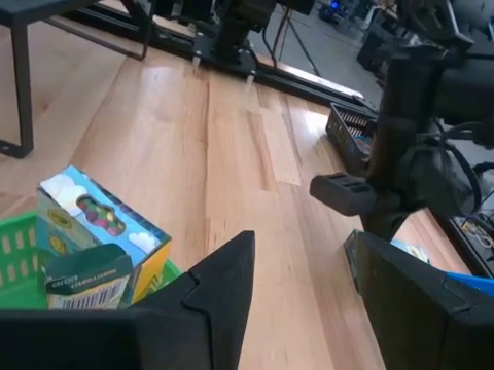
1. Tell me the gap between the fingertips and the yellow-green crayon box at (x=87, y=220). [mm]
129 mm
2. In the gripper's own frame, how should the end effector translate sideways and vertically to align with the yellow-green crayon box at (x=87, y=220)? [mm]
left by 112 mm, then down by 22 mm
